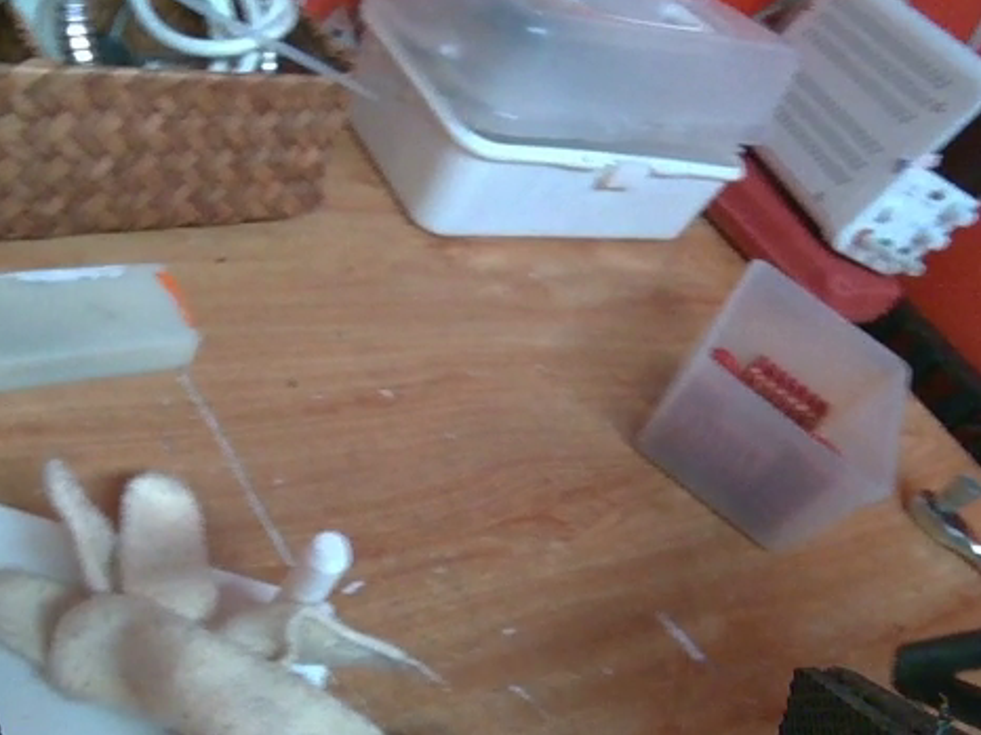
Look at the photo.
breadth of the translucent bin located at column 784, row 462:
4.3 in
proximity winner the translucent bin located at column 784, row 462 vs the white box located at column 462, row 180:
The translucent bin
